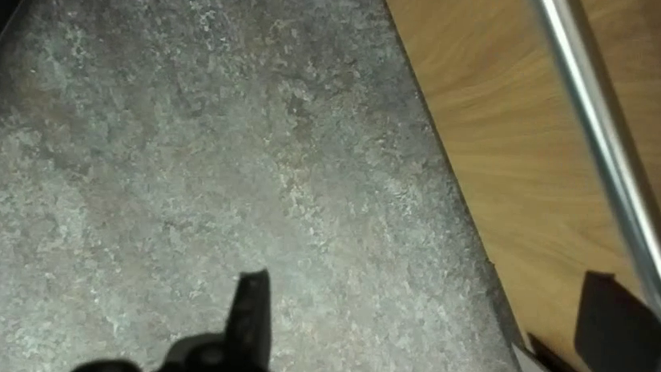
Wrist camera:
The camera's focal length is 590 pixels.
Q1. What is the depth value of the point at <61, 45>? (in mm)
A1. Approx. 841 mm

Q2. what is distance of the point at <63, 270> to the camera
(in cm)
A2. Approx. 86.0 cm

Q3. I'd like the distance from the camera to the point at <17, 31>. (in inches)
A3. Approx. 32.9 in

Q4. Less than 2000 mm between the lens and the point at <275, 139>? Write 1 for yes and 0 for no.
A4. 1

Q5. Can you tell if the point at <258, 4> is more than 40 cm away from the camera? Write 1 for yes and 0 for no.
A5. 1

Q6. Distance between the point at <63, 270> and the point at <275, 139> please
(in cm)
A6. Approx. 37.3 cm

